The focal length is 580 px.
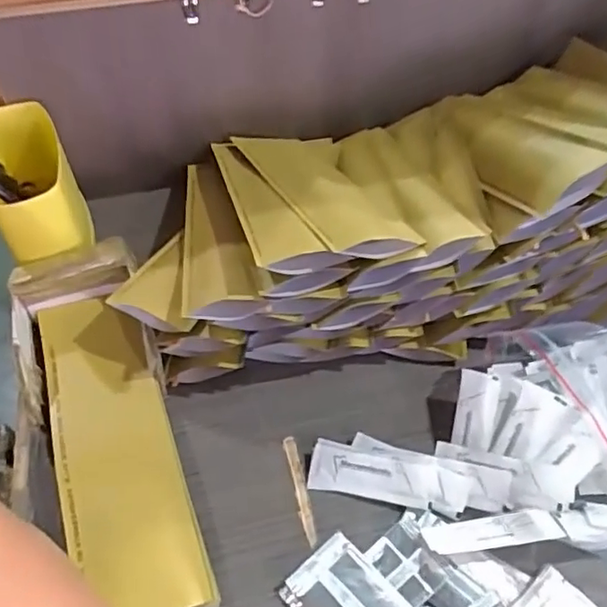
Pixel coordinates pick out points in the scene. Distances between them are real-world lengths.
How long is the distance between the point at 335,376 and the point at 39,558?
0.28 m

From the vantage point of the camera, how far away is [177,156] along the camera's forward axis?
0.65m

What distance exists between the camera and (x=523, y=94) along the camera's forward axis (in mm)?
603

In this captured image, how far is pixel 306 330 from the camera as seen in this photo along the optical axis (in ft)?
1.57

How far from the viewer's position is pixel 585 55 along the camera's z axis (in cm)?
58.3

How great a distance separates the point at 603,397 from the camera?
43.0cm

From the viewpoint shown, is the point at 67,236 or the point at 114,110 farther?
the point at 114,110

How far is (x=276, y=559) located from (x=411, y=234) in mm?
256

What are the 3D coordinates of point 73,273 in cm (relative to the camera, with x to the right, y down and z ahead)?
(-19.4, -2.5, 50.0)

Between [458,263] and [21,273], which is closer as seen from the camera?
[458,263]

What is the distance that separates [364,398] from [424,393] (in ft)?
0.17

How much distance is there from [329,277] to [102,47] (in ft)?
1.11

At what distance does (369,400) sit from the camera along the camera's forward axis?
481mm

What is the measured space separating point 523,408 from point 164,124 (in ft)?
1.51

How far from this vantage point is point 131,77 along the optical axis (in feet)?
1.96

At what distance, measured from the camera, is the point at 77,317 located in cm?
51.6

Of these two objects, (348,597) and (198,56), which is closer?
(348,597)

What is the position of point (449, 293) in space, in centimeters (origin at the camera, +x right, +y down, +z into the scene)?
(11.9, -0.8, 46.7)

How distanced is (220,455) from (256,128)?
36.6 cm

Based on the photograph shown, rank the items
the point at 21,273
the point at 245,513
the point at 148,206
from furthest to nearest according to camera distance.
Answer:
1. the point at 148,206
2. the point at 21,273
3. the point at 245,513

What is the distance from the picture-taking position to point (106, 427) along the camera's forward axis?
44.4 cm

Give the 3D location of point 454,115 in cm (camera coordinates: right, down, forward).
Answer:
(15.8, -19.5, 60.4)

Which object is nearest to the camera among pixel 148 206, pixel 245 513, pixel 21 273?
pixel 245 513
